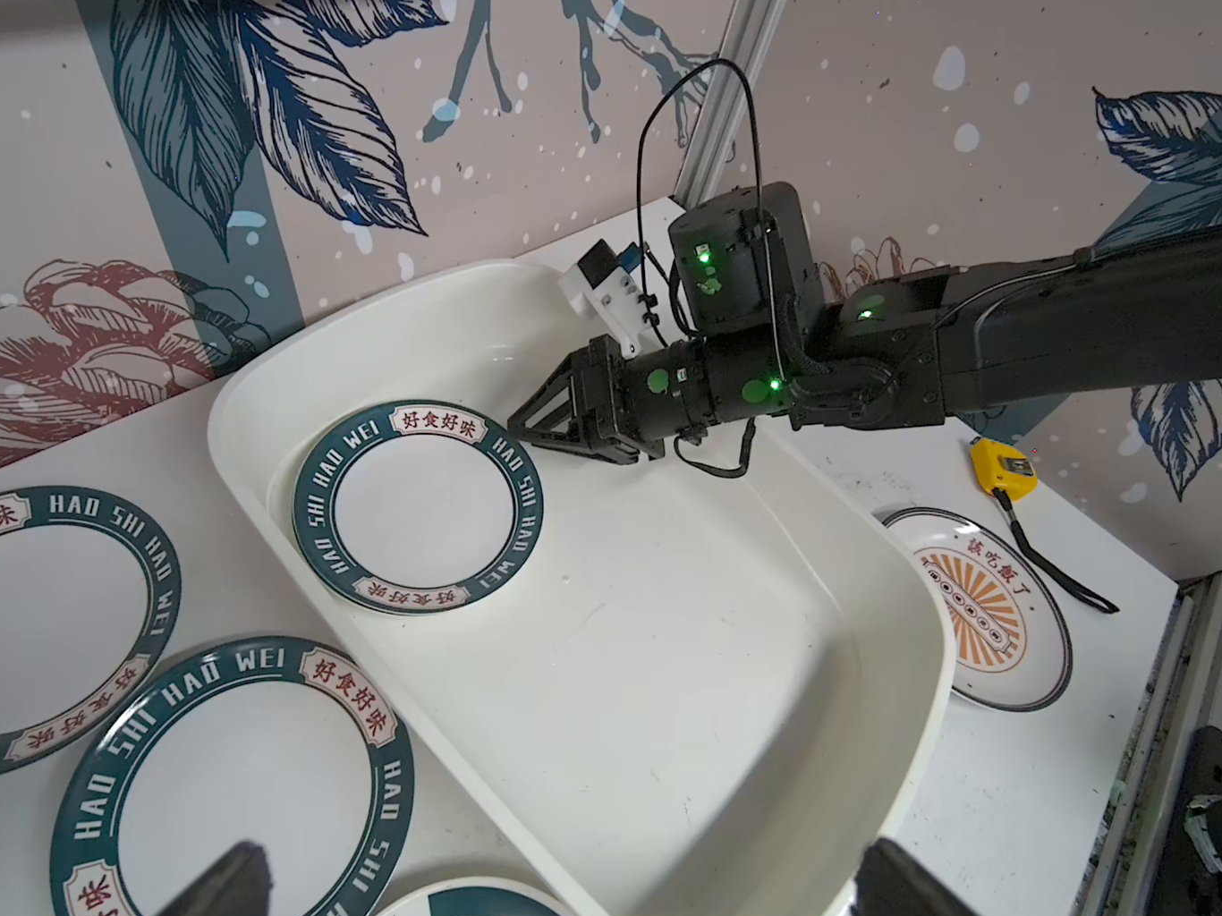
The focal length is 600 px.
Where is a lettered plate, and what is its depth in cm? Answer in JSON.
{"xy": [257, 749], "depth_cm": 35.9}
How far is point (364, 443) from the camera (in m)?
0.474
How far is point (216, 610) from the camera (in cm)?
40.0
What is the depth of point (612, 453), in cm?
42.6
